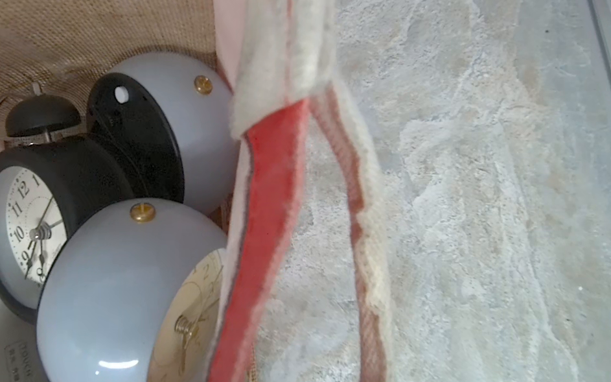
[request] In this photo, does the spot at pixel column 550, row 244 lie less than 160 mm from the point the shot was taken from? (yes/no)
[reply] No.
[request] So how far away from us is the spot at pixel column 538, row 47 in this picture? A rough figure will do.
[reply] About 357 mm.
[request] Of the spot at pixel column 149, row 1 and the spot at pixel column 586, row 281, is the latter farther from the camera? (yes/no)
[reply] Yes.
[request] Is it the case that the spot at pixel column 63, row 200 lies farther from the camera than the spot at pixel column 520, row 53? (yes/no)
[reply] No.
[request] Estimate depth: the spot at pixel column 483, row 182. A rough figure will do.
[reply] About 343 mm.
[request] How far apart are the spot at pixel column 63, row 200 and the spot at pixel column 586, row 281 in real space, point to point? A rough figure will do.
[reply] About 346 mm.
